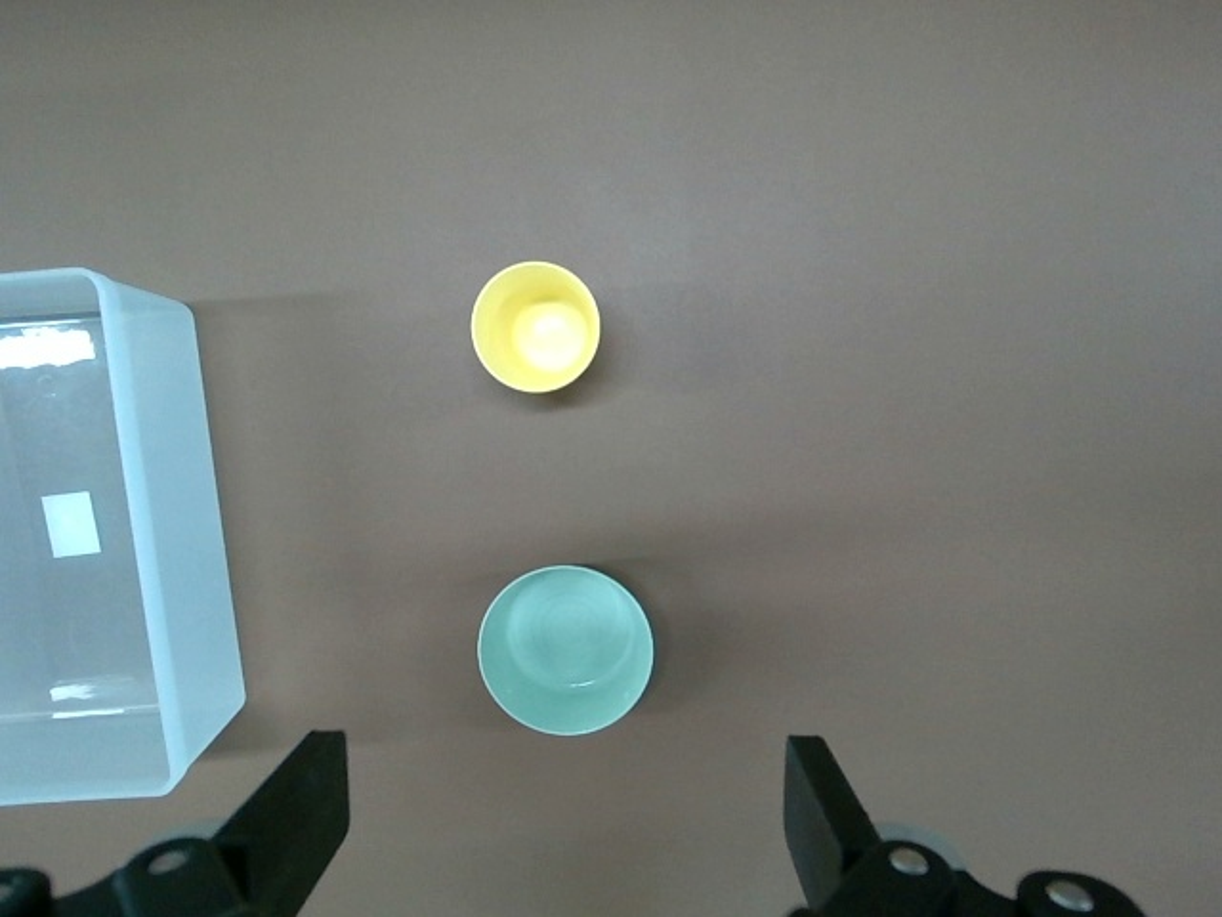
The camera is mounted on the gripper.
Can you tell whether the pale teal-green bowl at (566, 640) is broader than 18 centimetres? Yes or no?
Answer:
No
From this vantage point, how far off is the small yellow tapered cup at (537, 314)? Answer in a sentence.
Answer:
The distance between the lens and the small yellow tapered cup at (537, 314) is 51.4 centimetres.
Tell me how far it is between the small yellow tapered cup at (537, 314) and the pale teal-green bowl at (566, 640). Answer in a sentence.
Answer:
Going straight from the small yellow tapered cup at (537, 314) to the pale teal-green bowl at (566, 640) covers 24.2 centimetres.
